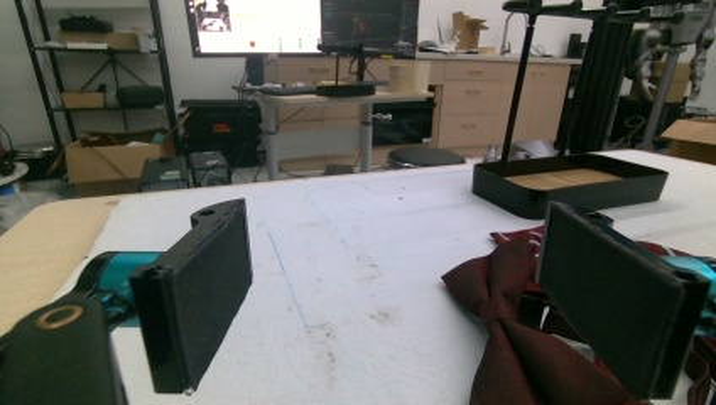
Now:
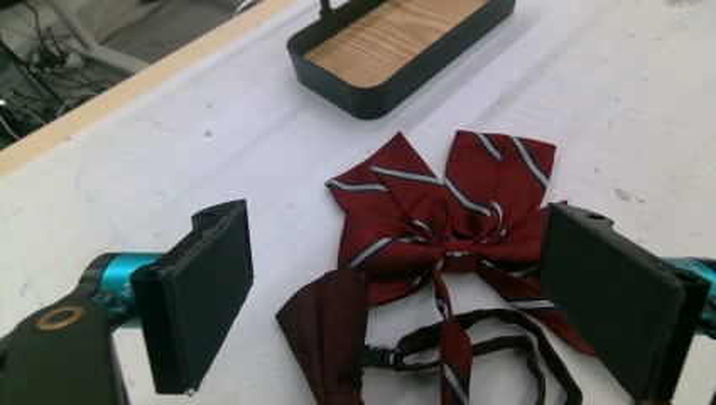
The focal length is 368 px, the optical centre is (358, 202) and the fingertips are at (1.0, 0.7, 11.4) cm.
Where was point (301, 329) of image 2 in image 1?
[469, 275]
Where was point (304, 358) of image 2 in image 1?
[469, 288]
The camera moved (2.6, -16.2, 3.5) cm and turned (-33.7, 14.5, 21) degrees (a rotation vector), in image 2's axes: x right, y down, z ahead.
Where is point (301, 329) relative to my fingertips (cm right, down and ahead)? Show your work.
Same point in image 1: (469, 275)
Lens distortion: small
With the camera's turn undone = (469, 275) rotated by (33.7, -14.5, -21) degrees = (355, 25)
Shift in y = 25 − 329 = -304 px
Pixels from centre = 25 − 202 = -177 px
Depth = (focal length × move down − pixels from centre × move ahead) / shift = (368 × (-16.2) − (-177) × 3.5) / (-304) = (-5961.6 − (-619.5)) / (-304) = -5342.1 / (-304) = 17.6 cm
Right of the camera = (x − centre x) × depth / focal length = (301 − 358) × 17.6 / 368 = -2.7 cm
Down from the camera = (y − centre y) × depth / focal length = (329 − 202) × 17.6 / 368 = 6.1 cm
Offset = (right, down, depth) − fingertips = (-2.7, 6.1, 17.6) − (1.0, 0.7, 11.4) = (-3.7, 5.4, 6.2) cm
Between the fingers? no
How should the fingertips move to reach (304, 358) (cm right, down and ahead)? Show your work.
Same point in image 1: (469, 288)
Lens distortion: small
With the camera's turn undone = (469, 288) rotated by (33.7, -14.5, -21) degrees = (358, 39)
Shift in y = 39 − 358 = -319 px
Pixels from centre = 39 − 202 = -163 px
Depth = (focal length × move down − pixels from centre × move ahead) / shift = (368 × (-16.2) − (-163) × 3.5) / (-319) = (-5961.6 − (-570.5)) / (-319) = -5391.1 / (-319) = 16.9 cm
Right of the camera = (x − centre x) × depth / focal length = (304 − 358) × 16.9 / 368 = -2.5 cm
Down from the camera = (y − centre y) × depth / focal length = (358 − 202) × 16.9 / 368 = 7.2 cm
Offset = (right, down, depth) − fingertips = (-2.5, 7.2, 16.9) − (1.0, 0.7, 11.4) = (-3.5, 6.5, 5.5) cm
Between the fingers? no
